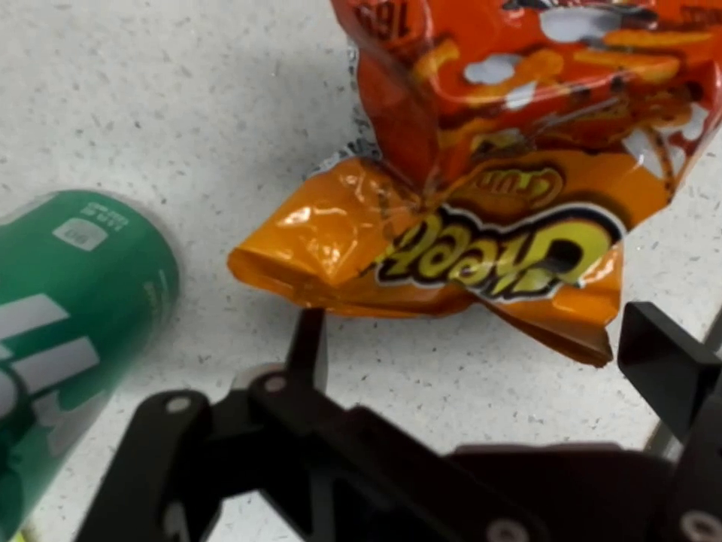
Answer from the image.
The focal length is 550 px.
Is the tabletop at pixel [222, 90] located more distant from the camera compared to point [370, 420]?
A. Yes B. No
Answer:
A.
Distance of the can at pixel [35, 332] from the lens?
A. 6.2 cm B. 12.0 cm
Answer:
B.
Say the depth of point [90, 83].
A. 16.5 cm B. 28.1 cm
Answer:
A.
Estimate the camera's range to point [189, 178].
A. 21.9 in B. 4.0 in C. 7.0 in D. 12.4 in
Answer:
C.
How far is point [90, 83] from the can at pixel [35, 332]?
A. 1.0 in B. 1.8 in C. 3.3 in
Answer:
C.
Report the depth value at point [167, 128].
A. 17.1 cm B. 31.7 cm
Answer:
A.
